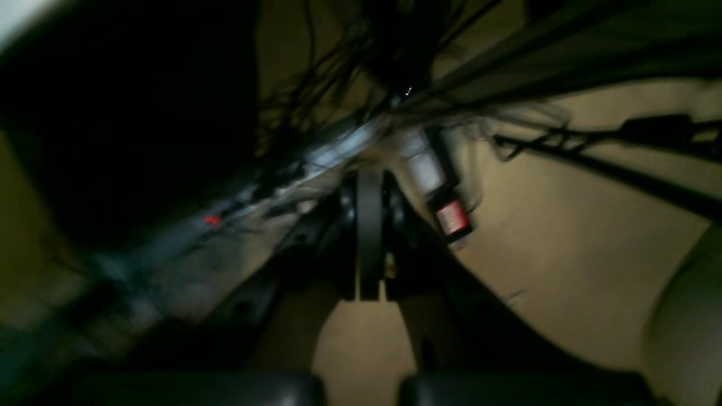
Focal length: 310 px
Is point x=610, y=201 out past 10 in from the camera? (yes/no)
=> yes
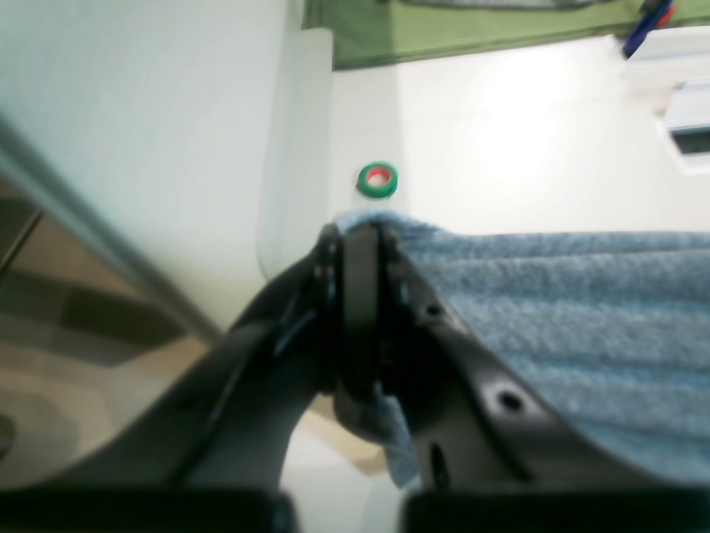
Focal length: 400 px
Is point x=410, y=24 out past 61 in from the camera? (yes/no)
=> no
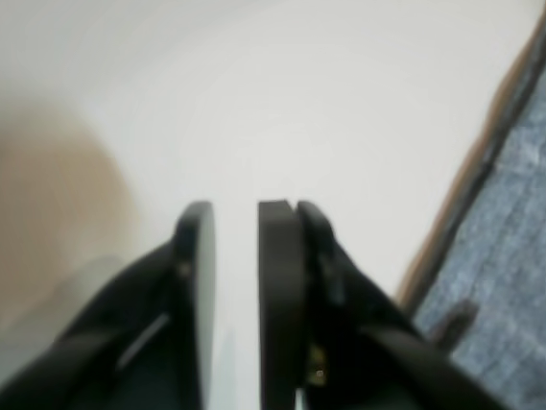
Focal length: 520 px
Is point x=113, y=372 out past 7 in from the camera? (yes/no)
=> no
